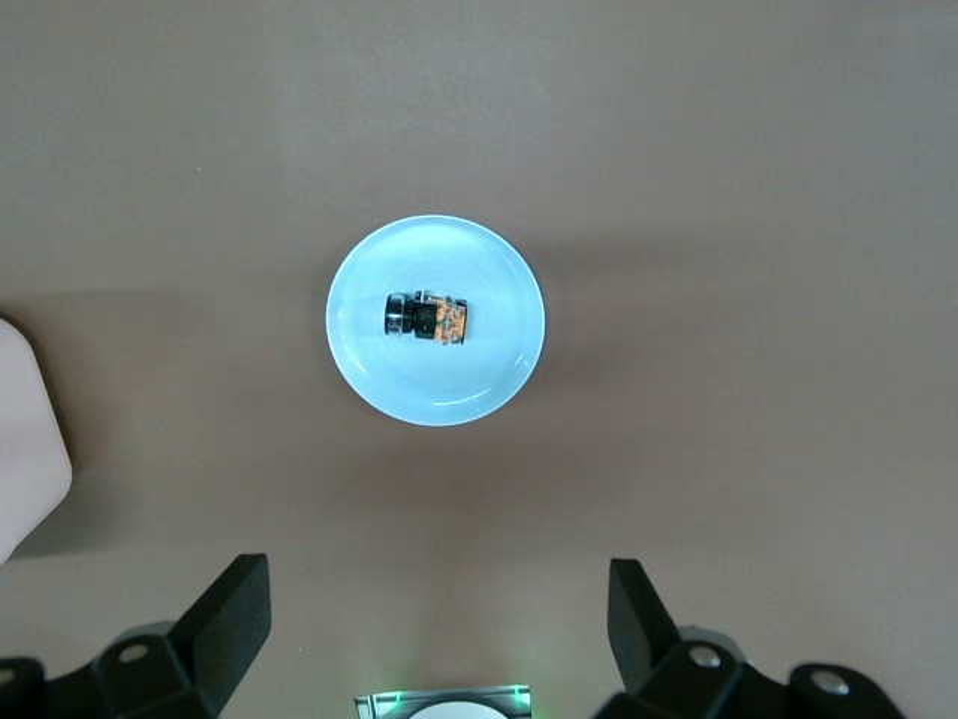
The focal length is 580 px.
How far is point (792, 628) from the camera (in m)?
0.62
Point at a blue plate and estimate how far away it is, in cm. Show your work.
Pixel: (416, 381)
Opposite edges: (327, 320), (544, 320)
Apparent size = 544 - 327 = 217 px
Real size ≈ 18.4 cm
Depth = focal length × real size / apparent size = 580 × 18.4 / 217 = 49.2 cm
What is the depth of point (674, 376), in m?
0.53
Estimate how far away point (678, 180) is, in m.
0.47
